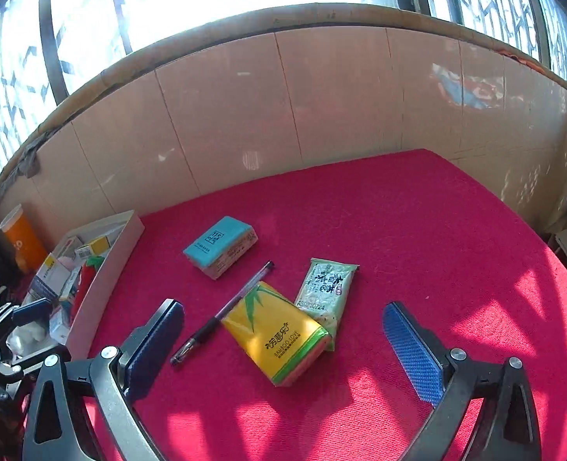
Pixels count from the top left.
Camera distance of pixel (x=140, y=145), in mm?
~348 millimeters.

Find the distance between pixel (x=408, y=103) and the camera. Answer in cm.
~36.8 centimeters.

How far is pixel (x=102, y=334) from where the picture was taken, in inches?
~8.6 inches.

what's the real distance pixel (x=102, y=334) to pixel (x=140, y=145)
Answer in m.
~0.309 meters.

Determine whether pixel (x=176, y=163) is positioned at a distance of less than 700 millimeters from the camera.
Yes.

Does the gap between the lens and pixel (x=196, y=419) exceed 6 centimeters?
Yes.

